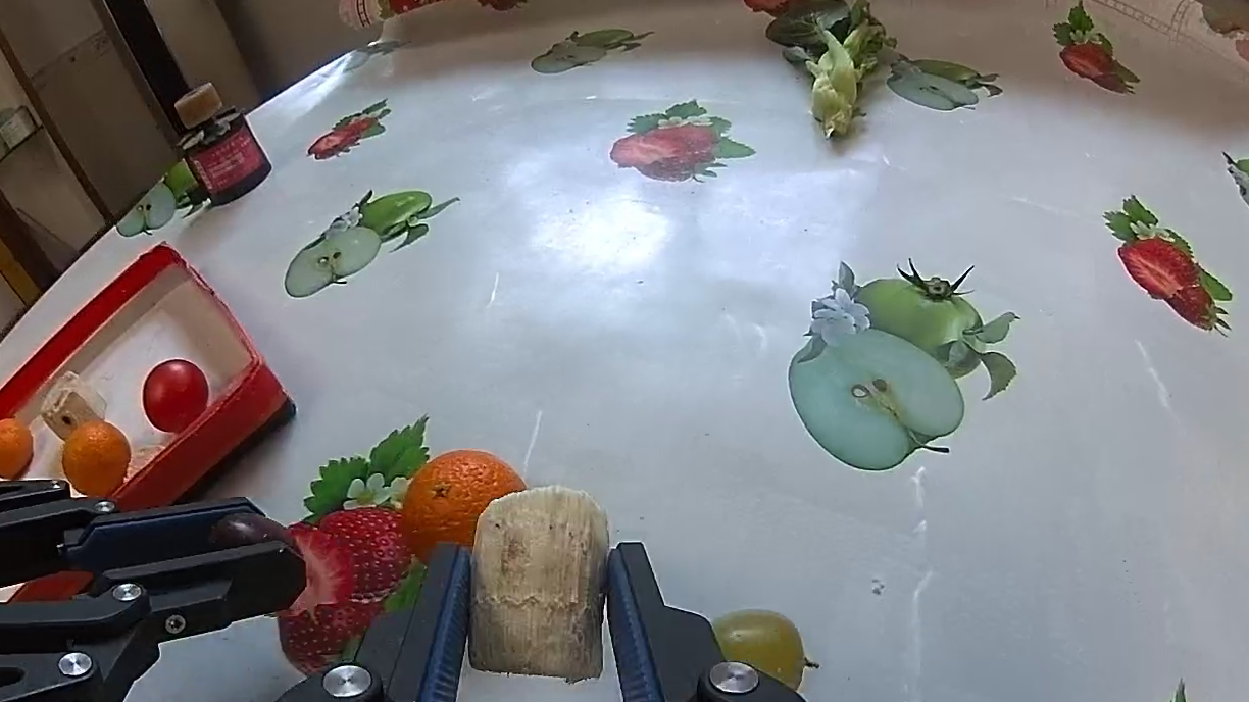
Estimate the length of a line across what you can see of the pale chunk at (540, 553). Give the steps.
Physical size ≈ 3.6 cm
Edges: (532, 674), (545, 487)
Size in pixels = √((545 - 532)² + (674 - 487)²) = 187 px
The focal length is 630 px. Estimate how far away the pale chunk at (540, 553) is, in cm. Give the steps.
Distance = focal length × physical size / size in pixels = 630 × 3.6 / 187 = 12.1 cm
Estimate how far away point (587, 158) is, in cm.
31.7
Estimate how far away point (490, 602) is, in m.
0.113
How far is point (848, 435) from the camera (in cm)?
17.5
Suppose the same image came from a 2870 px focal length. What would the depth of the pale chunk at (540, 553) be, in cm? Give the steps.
Distance = focal length × physical size / size in pixels = 2870 × 3.6 / 187 = 55.3 cm
